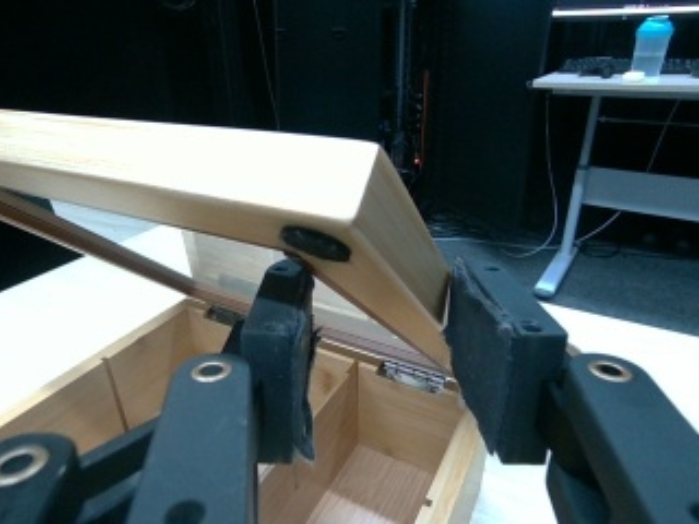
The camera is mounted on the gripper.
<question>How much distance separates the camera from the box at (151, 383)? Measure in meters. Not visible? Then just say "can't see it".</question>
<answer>0.32m</answer>
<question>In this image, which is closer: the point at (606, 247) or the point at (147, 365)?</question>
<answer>The point at (147, 365)</answer>
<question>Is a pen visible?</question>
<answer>No</answer>
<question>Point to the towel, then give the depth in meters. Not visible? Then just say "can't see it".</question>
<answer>can't see it</answer>
